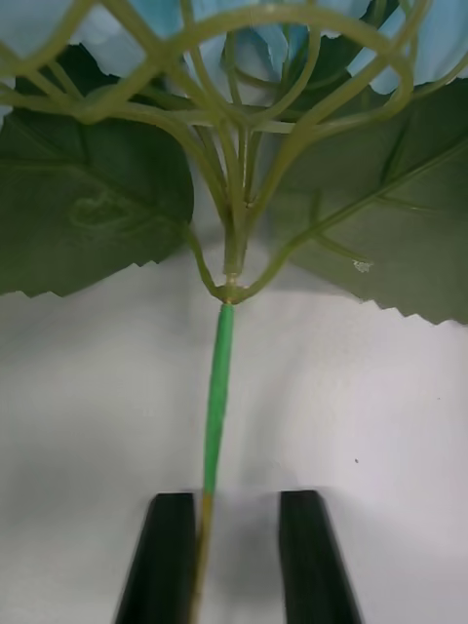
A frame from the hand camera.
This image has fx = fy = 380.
Question: does the camera sit more than 5.3 cm from the green stem at x=216, y=391
Answer: Yes.

Question: How far back from the lens is pixel x=80, y=544?
Answer: It's 10.5 cm away.

Question: What's the z-distance of pixel x=202, y=236 from the camera?
Answer: It's roughly 9.5 cm from the lens.

Question: depth of pixel x=402, y=364
Answer: It's about 9.5 cm away.

Question: How far is it from pixel x=309, y=286 over to the green stem at x=216, y=391?
Answer: Looks like 3.5 cm.

